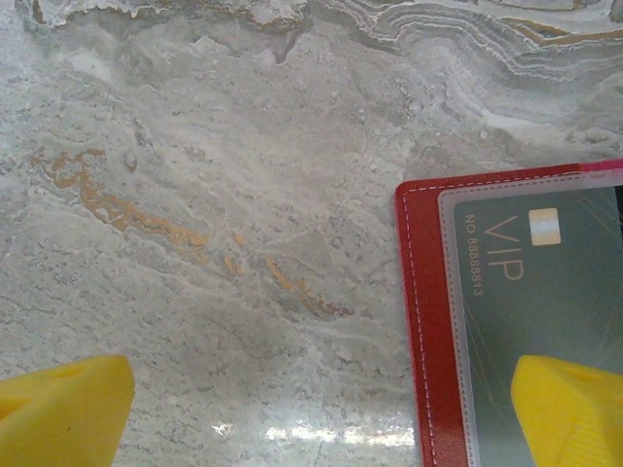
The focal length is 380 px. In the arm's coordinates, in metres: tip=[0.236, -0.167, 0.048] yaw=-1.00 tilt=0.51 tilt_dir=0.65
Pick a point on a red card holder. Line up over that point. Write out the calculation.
Red card holder: at (444, 447)
Going straight down, the gripper lands at: (325, 345)
Gap right in the picture ≈ 0.037 m
Gap up in the picture ≈ -0.028 m
Picture right, in the arm's axes = (cos(yaw), sin(yaw)) = (cos(-1.00), sin(-1.00)) = (0.540, -0.841)
Picture up, in the arm's axes = (-sin(yaw), cos(yaw)) = (0.841, 0.540)
Move = gap right × picture right + gap up × picture up = 0.037 × (0.540, -0.841) + (-0.028) × (0.841, 0.540) = (-0.004, -0.046) m
New position = tip + move = (0.236, -0.167) + (-0.004, -0.046) = (0.232, -0.213) m
Length of the move = √((-0.004)² + (-0.046)²) = 0.046 m
Lined up before the move (within 0.02 m)? 0.046 ≥ 0.02, so no
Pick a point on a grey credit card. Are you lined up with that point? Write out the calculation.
Grey credit card: at (539, 255)
Going straight down, the gripper lands at: (325, 345)
Gap right in the picture ≈ 0.065 m
Gap up in the picture ≈ 0.031 m
Picture right, in the arm's axes = (cos(yaw), sin(yaw)) = (cos(-1.00), sin(-1.00)) = (0.540, -0.841)
Picture up, in the arm's axes = (-sin(yaw), cos(yaw)) = (0.841, 0.540)
Move = gap right × picture right + gap up × picture up = 0.065 × (0.540, -0.841) + 0.031 × (0.841, 0.540) = (0.061, -0.038) m
New position = tip + move = (0.236, -0.167) + (0.061, -0.038) = (0.297, -0.205) m
Length of the move = √(0.061² + (-0.038)²) = 0.072 m
Lined up (within 0.02 m)? 0.072 ≥ 0.02, so no
